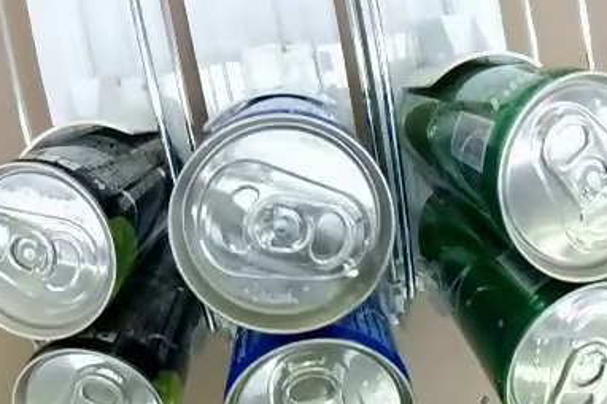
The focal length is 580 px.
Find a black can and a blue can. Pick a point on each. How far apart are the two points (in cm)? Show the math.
Black can: pixel (37, 245), depth ≈ 14.9 cm
Blue can: pixel (278, 221), depth ≈ 12.8 cm
Difference in the image plane ≈ 6.6 cm
Depth difference = 14.9 - 12.8 = 2.1 cm
Distance = sqrt(difference in the image plane^2 + depth difference^2) = sqrt(6.6^2 + 2.1^2) = 6.9 cm
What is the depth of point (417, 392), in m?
0.31
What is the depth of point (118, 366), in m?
0.16
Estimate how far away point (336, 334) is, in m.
0.14
